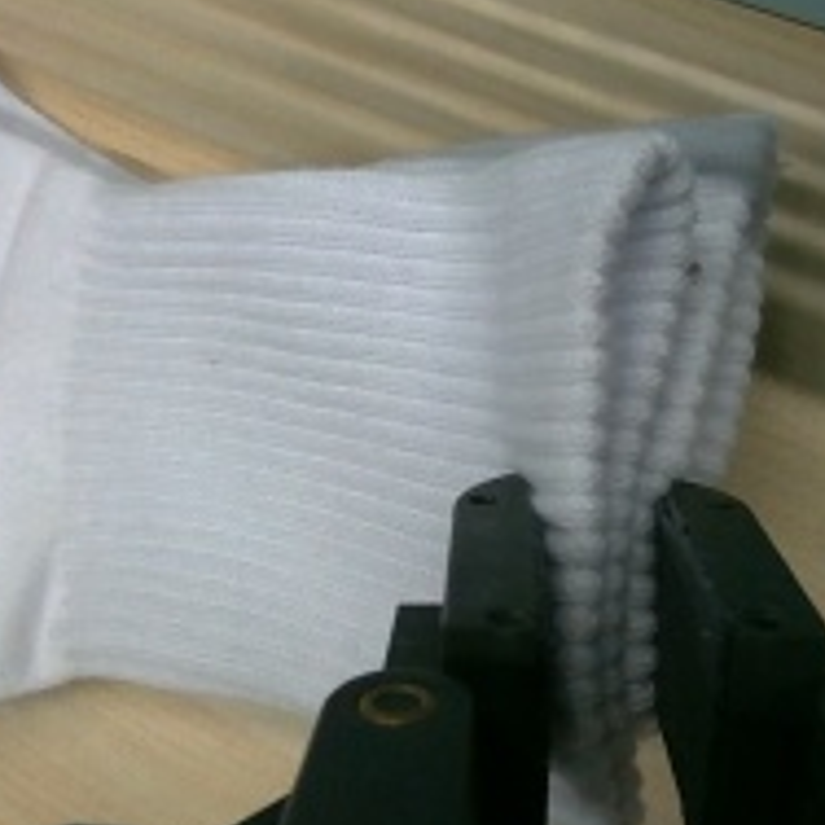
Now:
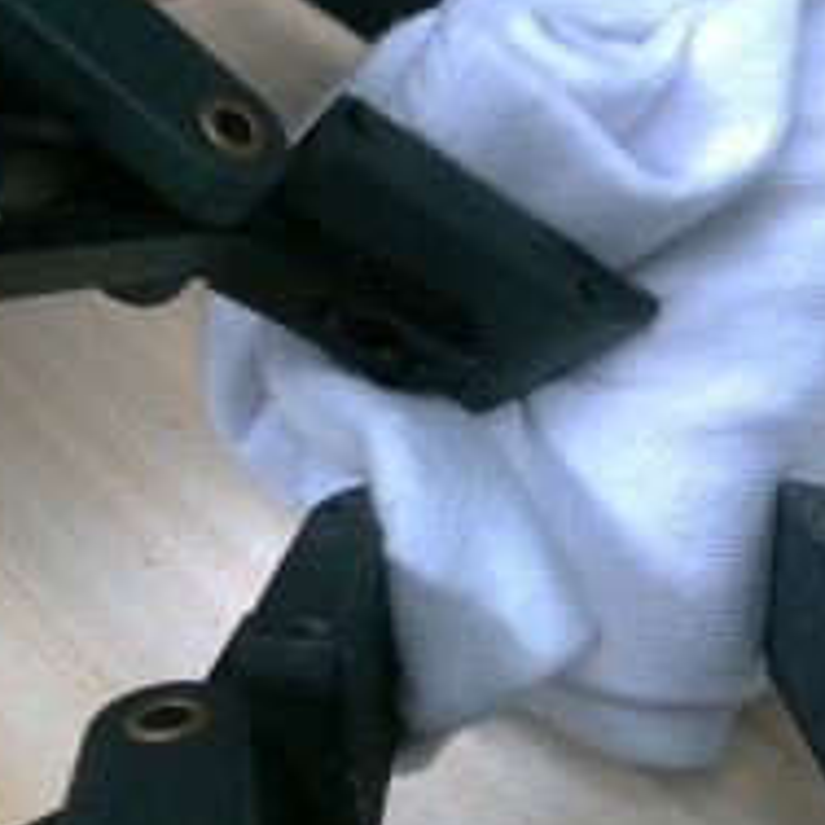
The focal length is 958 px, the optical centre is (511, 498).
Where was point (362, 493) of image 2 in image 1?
on the gripper
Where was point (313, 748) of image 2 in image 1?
on the gripper
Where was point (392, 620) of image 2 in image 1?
on the gripper
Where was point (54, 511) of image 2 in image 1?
out of view
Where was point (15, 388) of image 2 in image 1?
out of view
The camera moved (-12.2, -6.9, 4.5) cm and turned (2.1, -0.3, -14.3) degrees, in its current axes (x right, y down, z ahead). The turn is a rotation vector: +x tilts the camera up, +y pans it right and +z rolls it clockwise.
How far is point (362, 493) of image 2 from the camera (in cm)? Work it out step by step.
Same point in image 1: it moves with the camera, so can't triangulate
Estimated depth ≈ 9.5 cm
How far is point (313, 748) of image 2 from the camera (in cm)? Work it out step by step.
Same point in image 1: it moves with the camera, so can't triangulate
Estimated depth ≈ 6.9 cm
